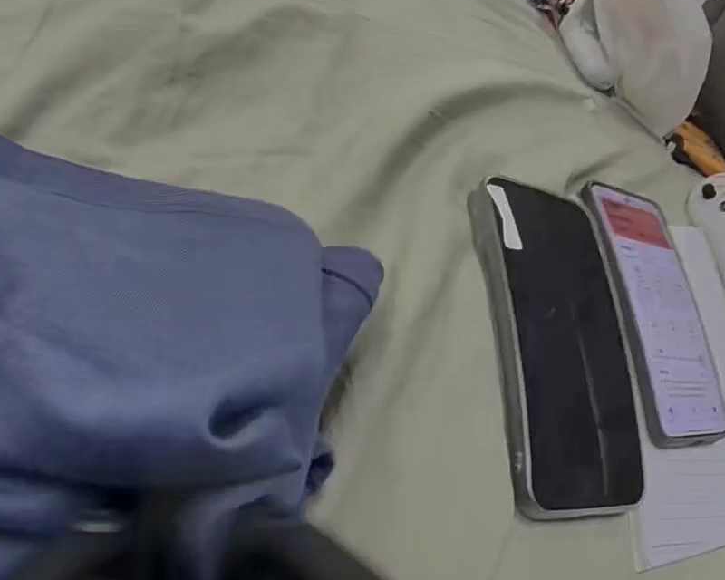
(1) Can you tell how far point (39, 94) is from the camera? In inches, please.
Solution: Roughly 7 inches from the viewpoint.
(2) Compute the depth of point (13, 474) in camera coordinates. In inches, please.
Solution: Maybe 4 inches.
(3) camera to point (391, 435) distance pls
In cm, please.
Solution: About 18 centimetres.
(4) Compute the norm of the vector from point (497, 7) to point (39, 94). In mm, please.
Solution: Close to 400 millimetres.
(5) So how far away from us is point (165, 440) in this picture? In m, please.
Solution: 0.11 metres.
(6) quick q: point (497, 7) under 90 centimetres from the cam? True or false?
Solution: True.
